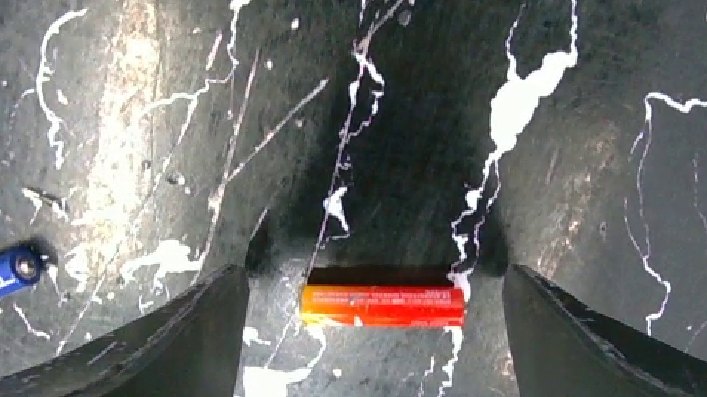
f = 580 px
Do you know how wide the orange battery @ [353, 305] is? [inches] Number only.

0.4

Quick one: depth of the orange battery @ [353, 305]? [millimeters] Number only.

151

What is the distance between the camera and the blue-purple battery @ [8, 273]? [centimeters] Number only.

14.6

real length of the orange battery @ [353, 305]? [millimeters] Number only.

42

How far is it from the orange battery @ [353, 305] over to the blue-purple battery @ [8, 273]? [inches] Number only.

3.5

